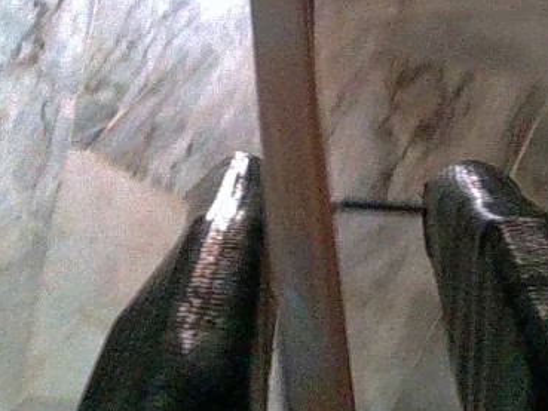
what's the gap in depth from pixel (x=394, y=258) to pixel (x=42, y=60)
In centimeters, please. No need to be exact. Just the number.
28
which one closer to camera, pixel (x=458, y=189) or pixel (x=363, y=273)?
pixel (x=458, y=189)
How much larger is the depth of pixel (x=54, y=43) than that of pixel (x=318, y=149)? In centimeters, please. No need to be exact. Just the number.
106
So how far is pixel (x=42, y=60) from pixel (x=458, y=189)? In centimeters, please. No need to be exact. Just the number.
115
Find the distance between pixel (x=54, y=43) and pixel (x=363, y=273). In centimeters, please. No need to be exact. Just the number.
73
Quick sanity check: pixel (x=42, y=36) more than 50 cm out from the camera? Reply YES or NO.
YES
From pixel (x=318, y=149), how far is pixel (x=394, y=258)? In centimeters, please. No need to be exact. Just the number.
78
